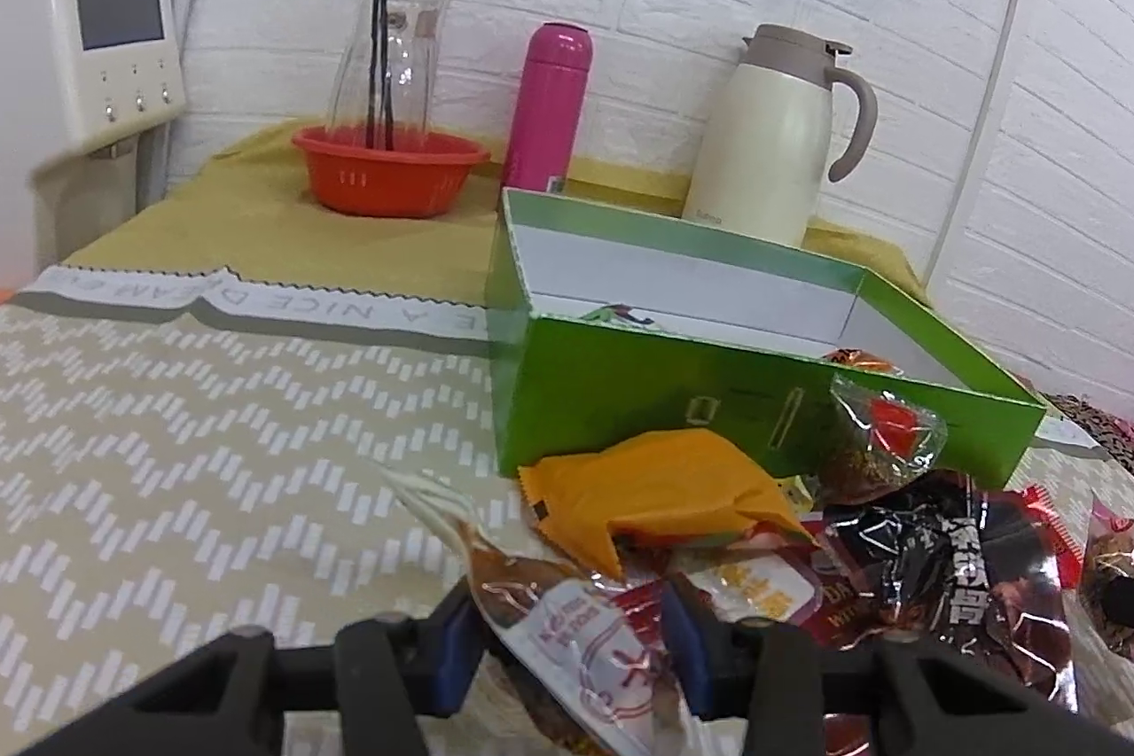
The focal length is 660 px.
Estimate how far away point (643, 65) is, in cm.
62.8
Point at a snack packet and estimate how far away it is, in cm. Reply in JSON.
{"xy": [671, 487], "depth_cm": 21.0}
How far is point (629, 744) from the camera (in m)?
0.115
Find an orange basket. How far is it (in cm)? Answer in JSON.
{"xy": [356, 179], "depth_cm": 49.4}
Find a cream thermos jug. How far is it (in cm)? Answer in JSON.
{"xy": [760, 167], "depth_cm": 59.3}
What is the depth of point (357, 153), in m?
0.468
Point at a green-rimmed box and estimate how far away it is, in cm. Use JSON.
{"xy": [736, 371], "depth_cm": 24.4}
